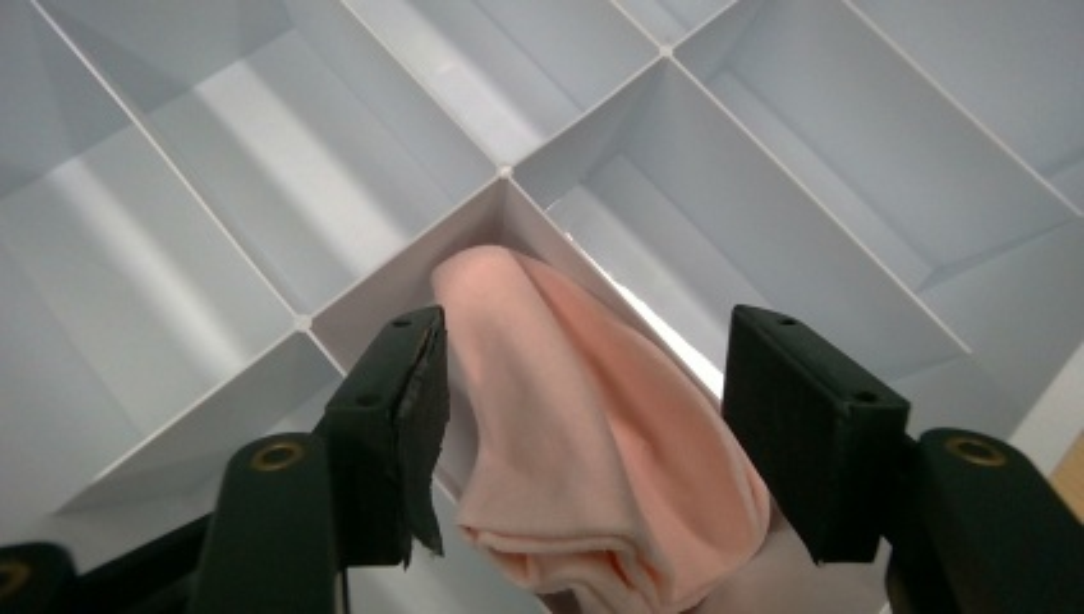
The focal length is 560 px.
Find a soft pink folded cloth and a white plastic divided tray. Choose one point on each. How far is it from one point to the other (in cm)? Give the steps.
Soft pink folded cloth: pixel (602, 448), depth ≈ 10.6 cm
White plastic divided tray: pixel (256, 154), depth ≈ 18.4 cm
Offset in the image plane ≈ 13.2 cm
Depth offset = 18.4 - 10.6 = 7.8 cm
Straight-line distance = sqrt(offset in the image plane^2 + depth offset^2) = sqrt(13.2^2 + 7.8^2) = 15.3 cm
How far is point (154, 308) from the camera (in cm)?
16.7
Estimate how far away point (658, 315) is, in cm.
18.5
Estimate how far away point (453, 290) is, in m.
0.143
